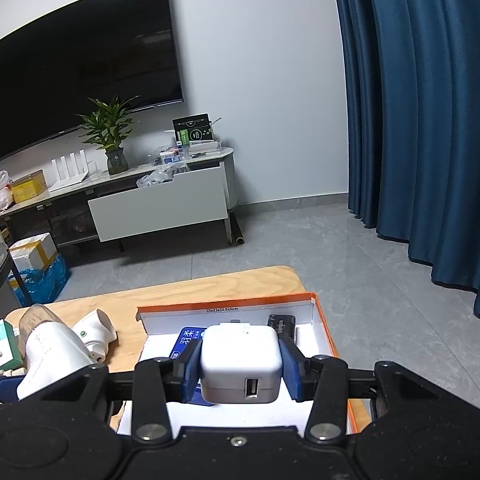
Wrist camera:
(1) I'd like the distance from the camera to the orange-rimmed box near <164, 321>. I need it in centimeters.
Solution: 38 cm
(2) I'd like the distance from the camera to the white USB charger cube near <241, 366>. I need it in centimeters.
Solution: 11 cm
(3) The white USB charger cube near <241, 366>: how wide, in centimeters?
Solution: 3 cm
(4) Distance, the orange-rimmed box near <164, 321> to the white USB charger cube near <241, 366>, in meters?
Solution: 0.28 m
